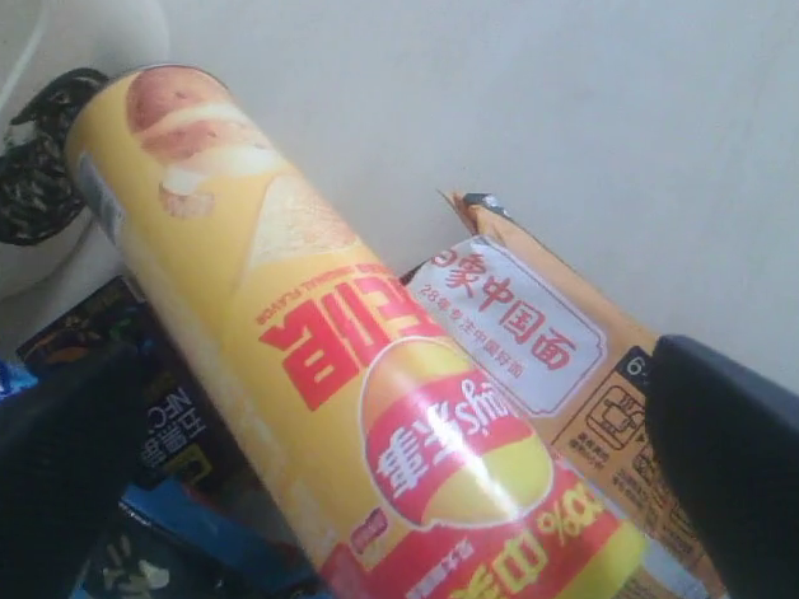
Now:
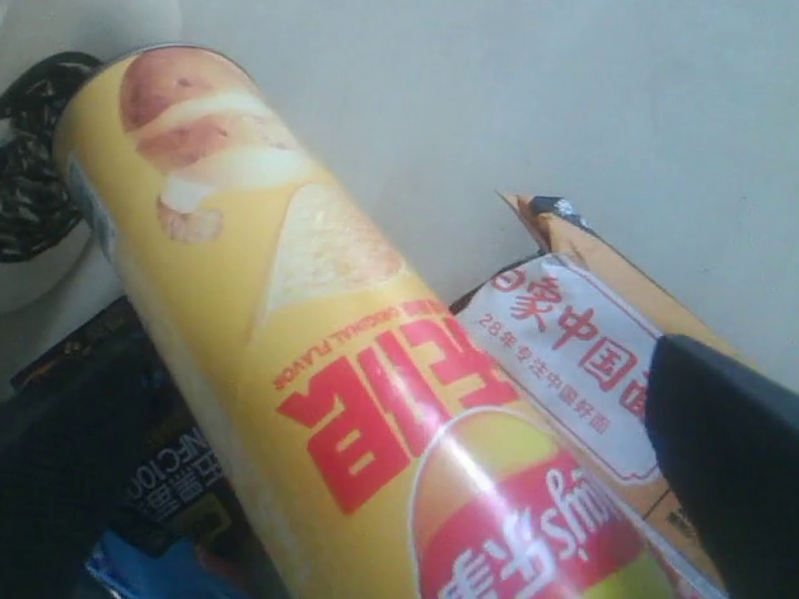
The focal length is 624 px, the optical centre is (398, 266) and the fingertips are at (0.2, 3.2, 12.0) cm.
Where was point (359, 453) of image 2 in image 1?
[322, 366]
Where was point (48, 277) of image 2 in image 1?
[48, 263]
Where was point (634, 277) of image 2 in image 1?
[541, 253]
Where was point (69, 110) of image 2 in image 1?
[81, 116]
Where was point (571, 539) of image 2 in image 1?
[477, 422]
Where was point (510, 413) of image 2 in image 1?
[438, 343]
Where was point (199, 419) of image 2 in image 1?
[191, 358]
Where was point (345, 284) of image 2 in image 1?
[312, 249]
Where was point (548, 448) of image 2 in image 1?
[465, 366]
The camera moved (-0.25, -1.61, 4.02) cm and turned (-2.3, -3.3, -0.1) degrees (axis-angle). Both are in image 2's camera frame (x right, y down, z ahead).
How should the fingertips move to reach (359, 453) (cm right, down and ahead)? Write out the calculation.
Match in image 1: (322, 366)
Lens distortion: small
Corrected for the turn = (322, 366) rotated by (2.3, 3.3, 0.1) degrees = (358, 340)
Shift in y = 340 − 453 = -113 px
Pixels from centre = 340 − 266 = 74 px
Depth = (focal length × move down − pixels from centre × move ahead) ÷ shift = (624 × (-1.61) − 74 × 4.02) ÷ (-113) = (-1004.64 − 297.48) ÷ (-113) = -1302.12 ÷ (-113) = 11.5 cm
Right of the camera = (x − centre x) × depth ÷ focal length = (359 − 398) × 11.5 ÷ 624 = -0.7 cm
Down from the camera = (y − centre y) × depth ÷ focal length = (453 − 266) × 11.5 ÷ 624 = 3.4 cm
From the fingertips = (right, down, depth) − fingertips = (-0.7, 3.4, 11.5) − (0.2, 3.2, 12.0) = (-0.9, 0.2, -0.5) cm
Between the fingers? yes
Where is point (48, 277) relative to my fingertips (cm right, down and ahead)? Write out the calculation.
Match in image 1: (48, 263)
Lens distortion: small
Corrected for the turn = (48, 263) rotated by (2.3, 3.3, 0.1) degrees = (94, 238)
Shift in x = 94 − 48 = 46 px
Pixels from centre = 94 − 398 = -304 px
Depth = (focal length × move right − pixels from centre × move ahead) ÷ shift = (624 × (-0.25) − (-304) × 4.02) ÷ 46 = (-156 − (-1222.08)) ÷ 46 = 1066.08 ÷ 46 = 23.2 cm
Right of the camera ≈ -12.8 cm
Down from the camera ≈ 0.4 cm
From the fingertips = (right, down, depth) − fingertips = (-12.8, 0.4, 23.2) − (0.2, 3.2, 12.0) = (-13.0, -2.8, 11.2) cm
Between the fingers? no
